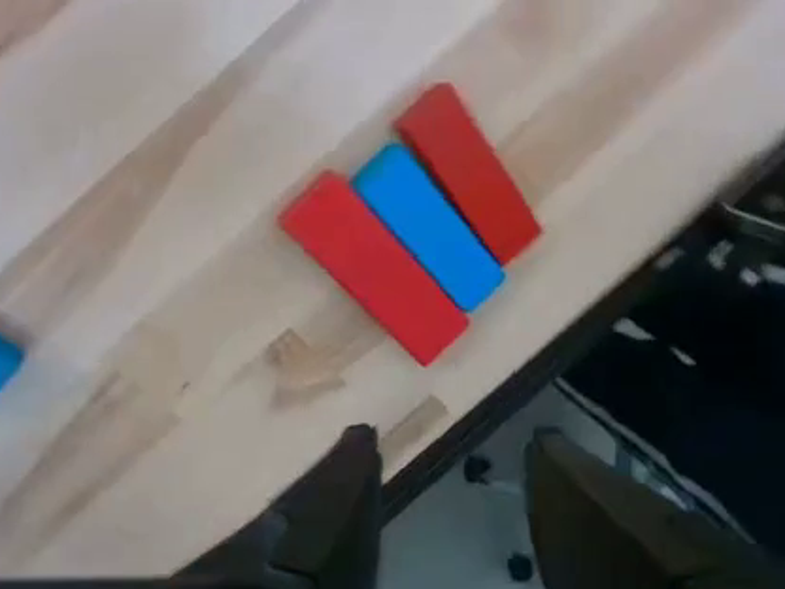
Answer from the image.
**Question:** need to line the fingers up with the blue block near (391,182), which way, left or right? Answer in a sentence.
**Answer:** The lateral correction needed for the blue block near (391,182) is to the left.

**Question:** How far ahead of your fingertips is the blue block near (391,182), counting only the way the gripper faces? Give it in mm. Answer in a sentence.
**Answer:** To be level with the blue block near (391,182), the gripper must still advance 144mm.

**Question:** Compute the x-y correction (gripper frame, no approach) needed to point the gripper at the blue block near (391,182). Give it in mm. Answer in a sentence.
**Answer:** The sideways and vertical offset from the gripper's axis to the blue block near (391,182) is 14mm left and 34mm up.

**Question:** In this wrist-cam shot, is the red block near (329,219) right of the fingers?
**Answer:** No.

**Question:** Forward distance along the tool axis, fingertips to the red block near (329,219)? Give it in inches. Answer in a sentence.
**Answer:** Ignoring sideways offset, the red block near (329,219) is ahead of the fingertips along the tool axis by 5.4in.

